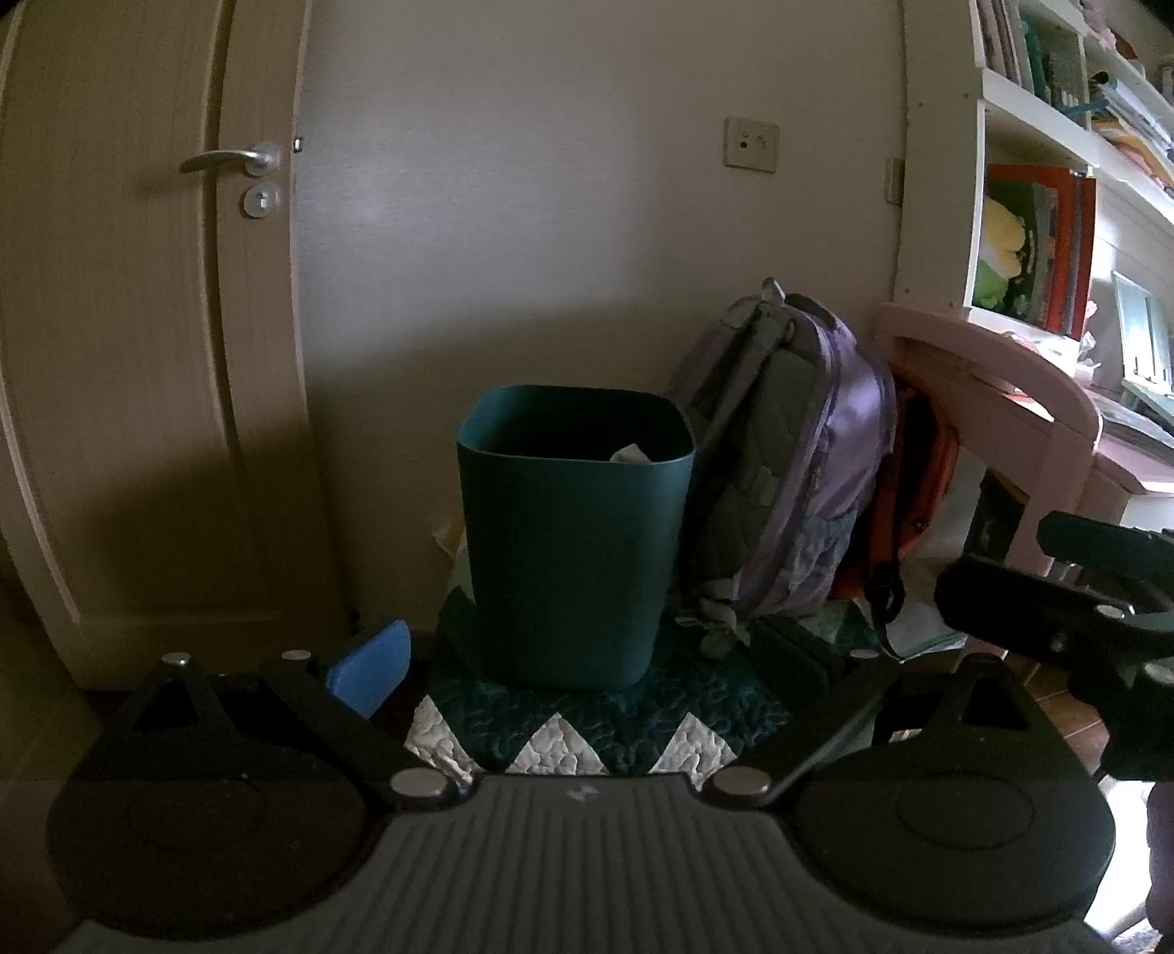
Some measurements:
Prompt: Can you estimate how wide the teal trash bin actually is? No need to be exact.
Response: ~20 centimeters.

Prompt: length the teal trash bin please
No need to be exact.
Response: ~34 centimeters.

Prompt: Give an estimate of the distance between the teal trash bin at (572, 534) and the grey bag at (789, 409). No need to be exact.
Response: ~29 centimeters.

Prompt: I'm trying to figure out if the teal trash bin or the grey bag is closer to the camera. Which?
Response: The teal trash bin.

